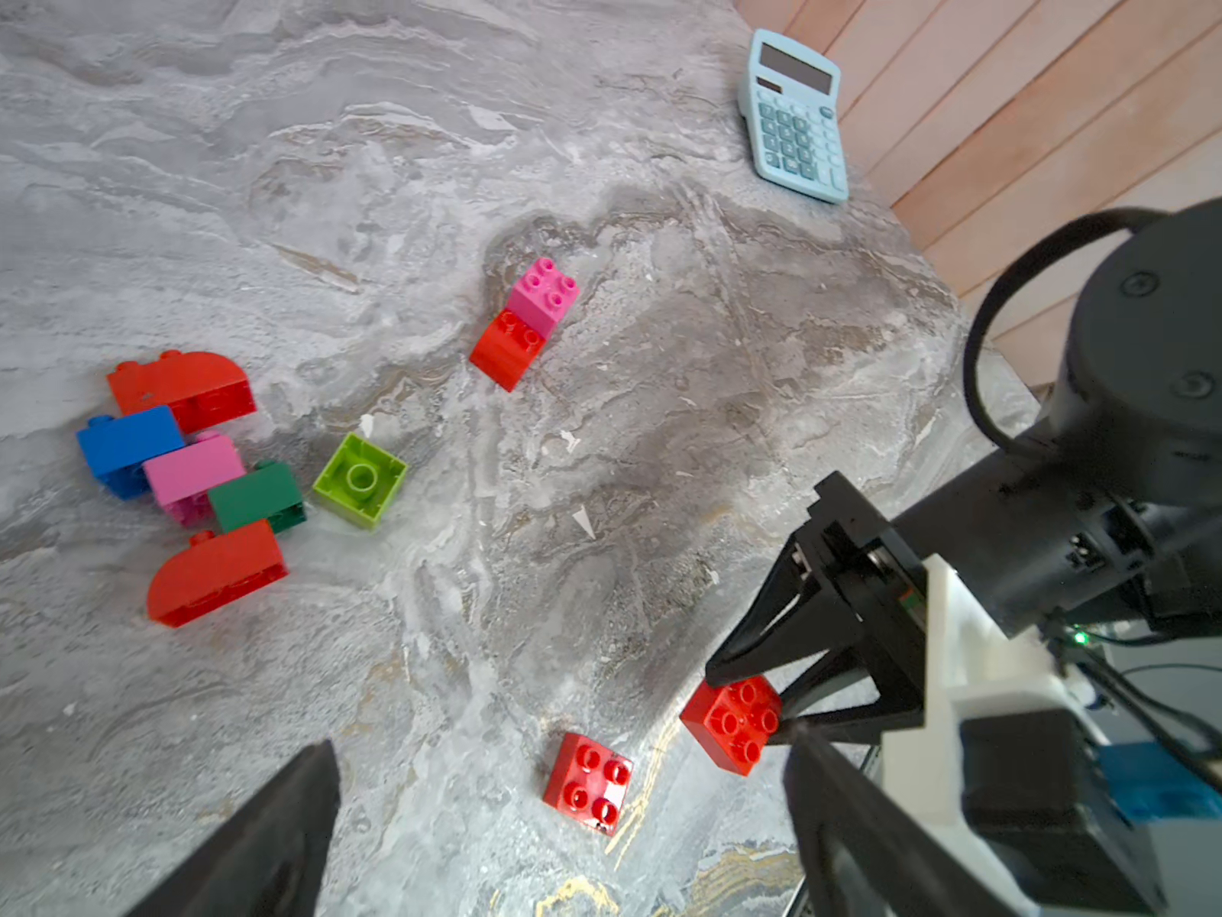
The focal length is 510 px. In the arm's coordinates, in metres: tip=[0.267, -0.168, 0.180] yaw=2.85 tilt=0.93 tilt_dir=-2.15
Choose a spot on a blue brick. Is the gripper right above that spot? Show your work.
Blue brick: pixel (125, 448)
Where the gripper would land: (437, 730)
Offset right in the picture ≈ -0.136 m
Offset up in the picture ≈ 0.098 m
Picture right, in the arm's axes = (cos(yaw), sin(yaw)) = (cos(2.85), sin(2.85)) = (-0.958, 0.287)
Picture up, in the arm's axes = (-sin(yaw), cos(yaw)) = (-0.287, -0.958)
Move = offset right · picture right + offset up · picture up = -0.136 · (-0.958, 0.287) + 0.098 · (-0.287, -0.958) = (0.102, -0.133) m
New position = tip + move = (0.267, -0.168) + (0.102, -0.133) = (0.369, -0.301) m
Distance to move = √(0.102² + (-0.133)²) = 0.168 m
Lined up (within 0.02 m)? 0.168 ≥ 0.02, so no
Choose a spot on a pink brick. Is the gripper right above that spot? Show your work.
Pink brick: pixel (192, 473)
Where the gripper would land: (437, 730)
Offset right in the picture ≈ -0.111 m
Offset up in the picture ≈ 0.092 m
Picture right, in the arm's axes = (cos(yaw), sin(yaw)) = (cos(2.85), sin(2.85)) = (-0.958, 0.287)
Picture up, in the arm's axes = (-sin(yaw), cos(yaw)) = (-0.287, -0.958)
Move = offset right · picture right + offset up · picture up = -0.111 · (-0.958, 0.287) + 0.092 · (-0.287, -0.958) = (0.080, -0.120) m
New position = tip + move = (0.267, -0.168) + (0.080, -0.120) = (0.347, -0.288) m
Distance to move = √(0.080² + (-0.120)²) = 0.144 m
Lined up (within 0.02 m)? 0.144 ≥ 0.02, so no
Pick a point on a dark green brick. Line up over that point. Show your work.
Dark green brick: pixel (255, 495)
Where the gripper would land: (437, 730)
Offset right in the picture ≈ -0.087 m
Offset up in the picture ≈ 0.086 m
Picture right, in the arm's axes = (cos(yaw), sin(yaw)) = (cos(2.85), sin(2.85)) = (-0.958, 0.287)
Picture up, in the arm's axes = (-sin(yaw), cos(yaw)) = (-0.287, -0.958)
Move = offset right · picture right + offset up · picture up = -0.087 · (-0.958, 0.287) + 0.086 · (-0.287, -0.958) = (0.059, -0.107) m
New position = tip + move = (0.267, -0.168) + (0.059, -0.107) = (0.326, -0.275) m
Distance to move = √(0.059² + (-0.107)²) = 0.122 m
Lined up to begin with (within 0.02 m)? 0.122 ≥ 0.02, so no
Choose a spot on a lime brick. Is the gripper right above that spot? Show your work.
Lime brick: pixel (358, 479)
Where the gripper would land: (437, 730)
Offset right in the picture ≈ -0.049 m
Offset up in the picture ≈ 0.104 m
Picture right, in the arm's axes = (cos(yaw), sin(yaw)) = (cos(2.85), sin(2.85)) = (-0.958, 0.287)
Picture up, in the arm's axes = (-sin(yaw), cos(yaw)) = (-0.287, -0.958)
Move = offset right · picture right + offset up · picture up = -0.049 · (-0.958, 0.287) + 0.104 · (-0.287, -0.958) = (0.017, -0.114) m
New position = tip + move = (0.267, -0.168) + (0.017, -0.114) = (0.284, -0.282) m
Distance to move = √(0.017² + (-0.114)²) = 0.115 m
Lined up (within 0.02 m)? 0.115 ≥ 0.02, so no
